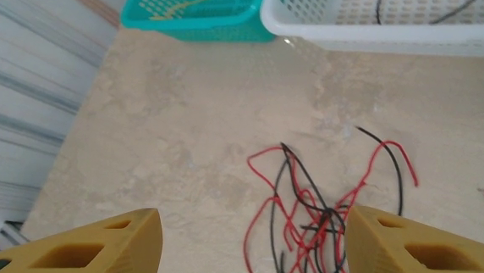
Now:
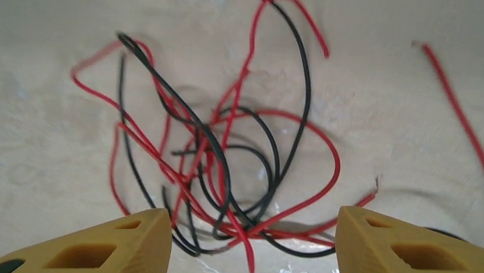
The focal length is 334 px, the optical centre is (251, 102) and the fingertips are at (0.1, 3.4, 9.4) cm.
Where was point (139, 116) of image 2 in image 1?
[281, 197]
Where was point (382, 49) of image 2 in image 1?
[456, 189]
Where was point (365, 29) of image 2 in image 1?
[444, 173]
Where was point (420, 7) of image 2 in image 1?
out of view
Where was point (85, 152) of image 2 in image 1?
[227, 215]
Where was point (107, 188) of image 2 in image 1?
[239, 245]
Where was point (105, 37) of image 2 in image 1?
[262, 142]
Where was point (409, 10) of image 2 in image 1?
[476, 167]
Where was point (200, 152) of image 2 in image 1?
[320, 230]
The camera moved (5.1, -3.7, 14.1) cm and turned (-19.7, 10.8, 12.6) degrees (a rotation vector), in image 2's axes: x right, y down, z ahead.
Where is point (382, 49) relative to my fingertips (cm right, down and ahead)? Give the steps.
In image 1: (456, 189)
Lens distortion: small
With the camera's turn undone = (456, 189) rotated by (19.7, -10.8, -12.6) degrees = (377, 35)
Shift in y = 35 − 49 = -14 px
Pixels from centre = 35 − 102 = -67 px
Depth = (focal length × move down − pixels from centre × move ahead) ÷ shift = (334 × (-3.7) − (-67) × 14.1) ÷ (-14) = (-1235.8 − (-944.7)) ÷ (-14) = -291.1 ÷ (-14) = 20.8 cm
Right of the camera = (x − centre x) × depth ÷ focal length = (382 − 251) × 20.8 ÷ 334 = 8.2 cm
Down from the camera = (y − centre y) × depth ÷ focal length = (49 − 102) × 20.8 ÷ 334 = -3.3 cm
From the fingertips = (right, down, depth) − fingertips = (8.2, -3.3, 20.8) − (0.1, 3.4, 9.4) = (8.1, -6.7, 11.4) cm
Between the fingers? no
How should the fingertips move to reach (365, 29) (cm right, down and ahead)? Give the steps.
In image 1: (444, 173)
Lens distortion: small
With the camera's turn undone = (444, 173) rotated by (19.7, -10.8, -12.6) degrees = (366, 22)
Shift in y = 22 − 29 = -7 px, too small to triangulate
Estimated depth ≈ 20.8 cm
Right of the camera = (x − centre x) × depth ÷ focal length = (365 − 251) × 20.8 ÷ 334 = 7.1 cm
Down from the camera = (y − centre y) × depth ÷ focal length = (29 − 102) × 20.8 ÷ 334 = -4.5 cm
From the fingertips = (right, down, depth) − fingertips = (7.1, -4.5, 20.8) − (0.1, 3.4, 9.4) = (7.0, -7.9, 11.4) cm
Between the fingers? no
